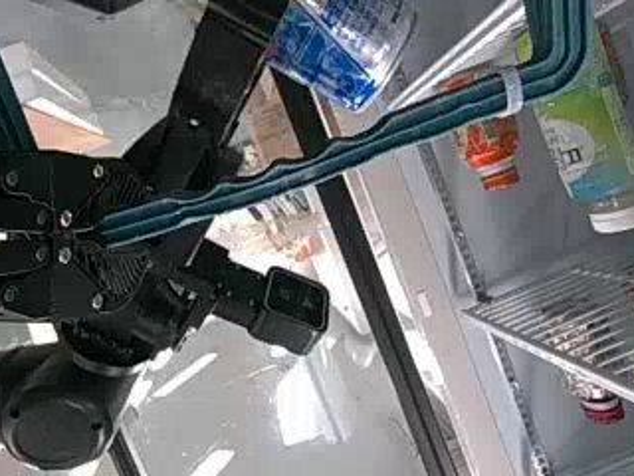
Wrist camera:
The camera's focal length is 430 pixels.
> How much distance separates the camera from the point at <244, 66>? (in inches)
6.1 in.
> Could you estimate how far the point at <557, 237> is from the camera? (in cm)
62.2 cm.
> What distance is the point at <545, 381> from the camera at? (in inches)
25.0 in.
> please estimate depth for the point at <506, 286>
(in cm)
62.7 cm.
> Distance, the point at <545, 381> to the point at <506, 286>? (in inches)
5.9 in.
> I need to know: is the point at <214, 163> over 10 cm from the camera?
Yes.
